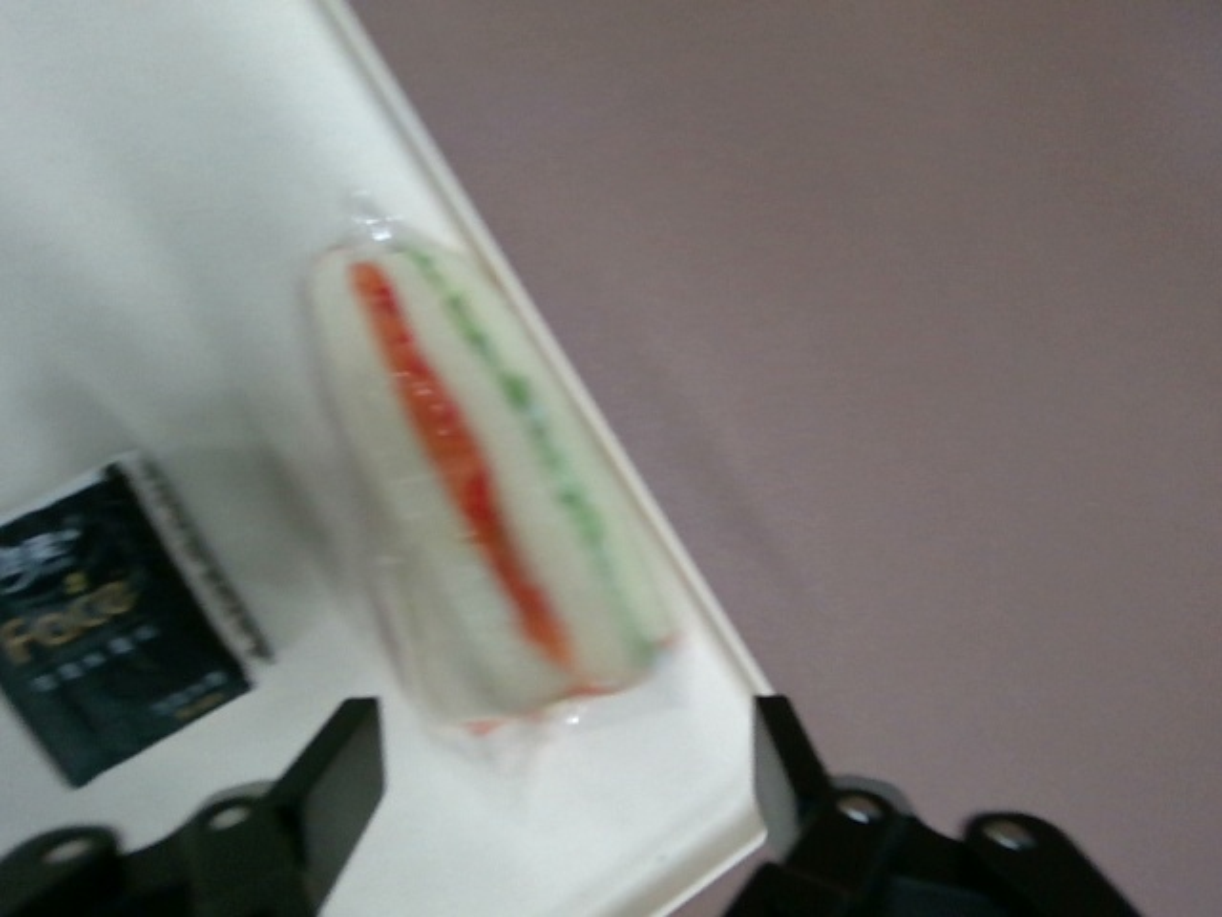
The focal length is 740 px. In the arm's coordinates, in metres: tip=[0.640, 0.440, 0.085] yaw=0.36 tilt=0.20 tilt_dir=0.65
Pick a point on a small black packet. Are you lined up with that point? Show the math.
Small black packet: at (115, 631)
Going straight down, the gripper lands at: (546, 625)
Error right in the image ≈ -0.115 m
Error up in the image ≈ 0.008 m
Image right, in the arm's axes = (cos(yaw), sin(yaw)) = (cos(0.36), sin(0.36)) = (0.936, 0.352)
Image up, in the arm's axes = (-sin(yaw), cos(yaw)) = (-0.352, 0.936)
Move = error right × image right + error up × image up = -0.115 × (0.936, 0.352) + 0.008 × (-0.352, 0.936) = (-0.110, -0.033) m
Target = tip + move = (0.640, 0.440) + (-0.110, -0.033) = (0.530, 0.407) m
Distance to move = √((-0.110)² + (-0.033)²) = 0.115 m
Lined up (within 0.02 m)? 0.115 ≥ 0.02, so no
